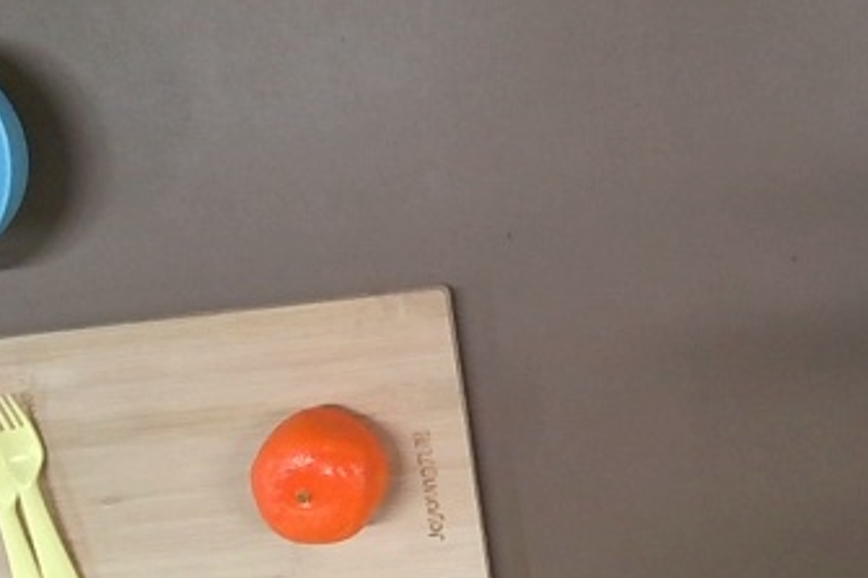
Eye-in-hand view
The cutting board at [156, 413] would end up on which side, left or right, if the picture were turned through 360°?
left

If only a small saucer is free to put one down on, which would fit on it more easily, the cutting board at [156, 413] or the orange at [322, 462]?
the orange

